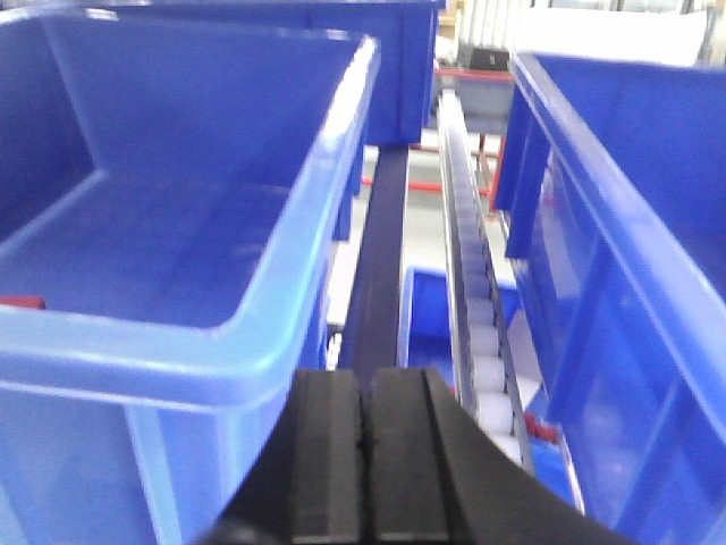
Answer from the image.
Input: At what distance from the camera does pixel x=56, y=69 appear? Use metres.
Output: 0.566
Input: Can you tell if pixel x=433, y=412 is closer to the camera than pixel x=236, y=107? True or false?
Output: True.
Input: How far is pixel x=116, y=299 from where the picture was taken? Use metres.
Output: 0.436
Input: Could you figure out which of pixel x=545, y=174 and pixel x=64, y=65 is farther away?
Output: pixel x=64, y=65
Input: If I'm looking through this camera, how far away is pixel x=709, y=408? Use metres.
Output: 0.166
